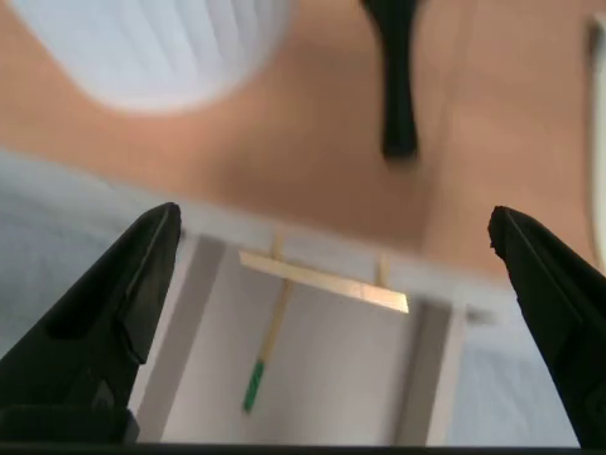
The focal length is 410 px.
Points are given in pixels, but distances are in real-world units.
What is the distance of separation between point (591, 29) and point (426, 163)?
165mm

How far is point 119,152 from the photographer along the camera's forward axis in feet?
0.87

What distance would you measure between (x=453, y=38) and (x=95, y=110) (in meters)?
0.25

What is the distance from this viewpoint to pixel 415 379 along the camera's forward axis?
23.20 inches

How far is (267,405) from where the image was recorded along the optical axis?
62.3cm

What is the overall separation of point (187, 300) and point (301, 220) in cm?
34.6

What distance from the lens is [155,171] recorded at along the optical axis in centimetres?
26.1

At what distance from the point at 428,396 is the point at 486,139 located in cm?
36.6

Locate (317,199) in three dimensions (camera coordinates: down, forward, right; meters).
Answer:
(-0.017, 0.256, 0.009)

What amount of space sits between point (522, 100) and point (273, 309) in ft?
1.55

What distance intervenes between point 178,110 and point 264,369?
0.47 meters

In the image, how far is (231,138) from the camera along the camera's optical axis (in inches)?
10.46

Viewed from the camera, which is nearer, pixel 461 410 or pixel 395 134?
pixel 395 134

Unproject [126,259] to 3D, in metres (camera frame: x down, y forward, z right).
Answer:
(0.008, 0.103, -0.044)

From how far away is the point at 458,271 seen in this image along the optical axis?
0.24m

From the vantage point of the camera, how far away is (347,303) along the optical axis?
64.2 cm

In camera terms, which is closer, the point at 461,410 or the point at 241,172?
the point at 241,172

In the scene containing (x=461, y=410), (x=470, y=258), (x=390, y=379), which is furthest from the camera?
(x=461, y=410)

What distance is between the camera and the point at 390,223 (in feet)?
0.82

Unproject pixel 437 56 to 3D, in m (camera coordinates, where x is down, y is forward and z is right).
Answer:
(-0.119, 0.287, 0.094)

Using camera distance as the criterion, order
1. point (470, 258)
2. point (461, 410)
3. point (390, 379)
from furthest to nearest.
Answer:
point (461, 410) > point (390, 379) > point (470, 258)

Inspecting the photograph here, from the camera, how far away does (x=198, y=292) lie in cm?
58.8

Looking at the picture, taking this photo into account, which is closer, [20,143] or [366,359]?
[20,143]
